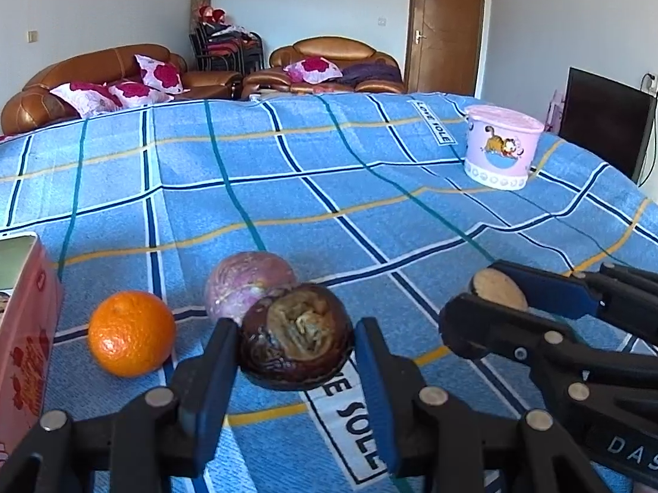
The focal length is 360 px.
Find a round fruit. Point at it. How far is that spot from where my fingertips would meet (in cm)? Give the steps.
Where the fingertips would meet: pixel (295, 330), depth ≈ 13.1 cm
Round fruit: pixel (246, 284), depth ≈ 16.8 cm
Forward = object depth − fingertip depth = 16.8 − 13.1 = 3.7 cm
Right of the fingertips ≈ -2.3 cm
Down from the fingertips ≈ -1.2 cm
Straight-line distance = √(forward² + right² + down²) = √(3.7² + (-2.3)² + (-1.2)²) = 4.5 cm
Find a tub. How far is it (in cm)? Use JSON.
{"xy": [499, 153], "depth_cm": 36.3}
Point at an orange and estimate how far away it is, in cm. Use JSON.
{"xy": [131, 334], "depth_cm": 15.4}
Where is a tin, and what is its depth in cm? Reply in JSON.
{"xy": [9, 353], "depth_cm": 12.4}
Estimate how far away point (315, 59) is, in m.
3.29
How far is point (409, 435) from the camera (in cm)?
6.9
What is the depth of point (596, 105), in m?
1.33
